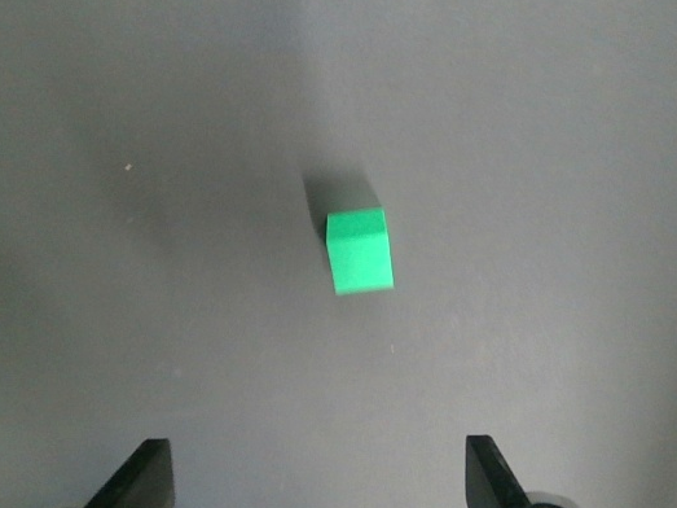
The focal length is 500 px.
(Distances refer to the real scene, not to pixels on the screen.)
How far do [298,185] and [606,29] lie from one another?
186mm

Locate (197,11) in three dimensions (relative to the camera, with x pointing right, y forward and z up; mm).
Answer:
(-70, 257, 121)

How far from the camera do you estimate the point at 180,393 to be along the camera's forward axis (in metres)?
0.39

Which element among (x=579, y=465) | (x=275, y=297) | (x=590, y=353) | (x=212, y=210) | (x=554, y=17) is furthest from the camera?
(x=579, y=465)

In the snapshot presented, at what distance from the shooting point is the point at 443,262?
0.33 meters

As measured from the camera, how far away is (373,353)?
1.206ft

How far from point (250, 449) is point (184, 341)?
123 mm

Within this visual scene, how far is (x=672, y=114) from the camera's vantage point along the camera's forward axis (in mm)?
284

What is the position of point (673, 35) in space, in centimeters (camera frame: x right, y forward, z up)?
(17.7, 26.4, 11.5)

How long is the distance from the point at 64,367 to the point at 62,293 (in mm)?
68

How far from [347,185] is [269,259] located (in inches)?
2.81

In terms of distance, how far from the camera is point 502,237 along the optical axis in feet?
1.06

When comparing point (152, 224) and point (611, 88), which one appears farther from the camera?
point (152, 224)

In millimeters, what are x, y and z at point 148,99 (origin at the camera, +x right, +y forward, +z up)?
(-103, 278, 83)

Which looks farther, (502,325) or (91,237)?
(502,325)

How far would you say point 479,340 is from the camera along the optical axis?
36.3 centimetres

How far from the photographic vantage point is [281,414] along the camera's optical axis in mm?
397

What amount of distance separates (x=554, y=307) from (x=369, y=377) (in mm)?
145

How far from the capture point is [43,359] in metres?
0.37

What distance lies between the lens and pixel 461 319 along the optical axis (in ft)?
1.16

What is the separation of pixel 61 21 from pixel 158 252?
5.28 inches

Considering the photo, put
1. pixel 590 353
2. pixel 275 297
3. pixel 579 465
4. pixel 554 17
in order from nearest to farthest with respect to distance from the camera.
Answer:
pixel 554 17
pixel 275 297
pixel 590 353
pixel 579 465
